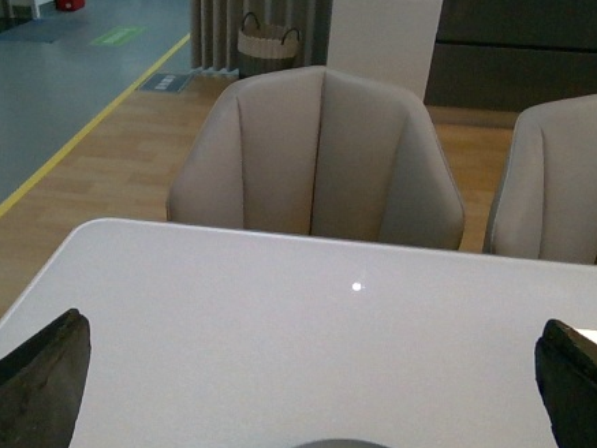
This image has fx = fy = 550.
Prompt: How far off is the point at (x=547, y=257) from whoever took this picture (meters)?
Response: Approximately 0.900 m.

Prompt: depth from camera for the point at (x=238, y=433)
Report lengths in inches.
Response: I'd say 19.8 in.

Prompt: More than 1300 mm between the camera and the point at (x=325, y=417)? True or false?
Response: false

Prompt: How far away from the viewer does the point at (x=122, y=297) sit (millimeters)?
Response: Maybe 667 mm.

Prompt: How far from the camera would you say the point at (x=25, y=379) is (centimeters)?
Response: The point at (x=25, y=379) sits about 7.6 cm away.

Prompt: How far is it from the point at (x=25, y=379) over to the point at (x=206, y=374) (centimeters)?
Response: roughly 51.3 cm

